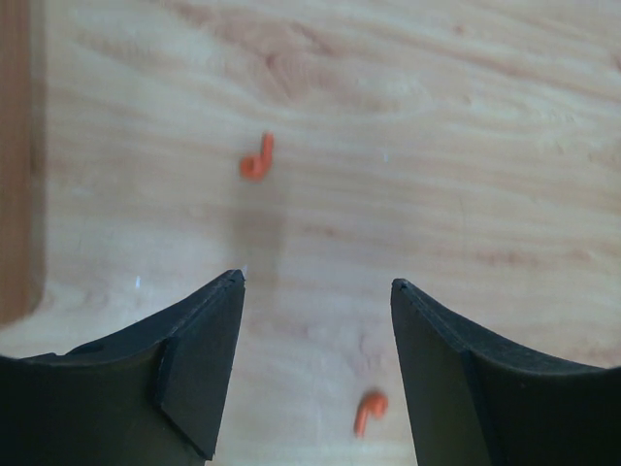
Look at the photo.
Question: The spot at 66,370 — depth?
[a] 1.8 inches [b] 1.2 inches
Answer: a

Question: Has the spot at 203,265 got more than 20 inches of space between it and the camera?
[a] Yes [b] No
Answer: b

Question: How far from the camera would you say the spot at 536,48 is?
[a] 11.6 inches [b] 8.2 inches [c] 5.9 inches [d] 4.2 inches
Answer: a

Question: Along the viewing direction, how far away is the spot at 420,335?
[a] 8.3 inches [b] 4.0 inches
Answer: b

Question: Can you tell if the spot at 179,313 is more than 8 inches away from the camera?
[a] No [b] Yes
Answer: a

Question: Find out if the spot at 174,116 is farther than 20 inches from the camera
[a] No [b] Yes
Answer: a

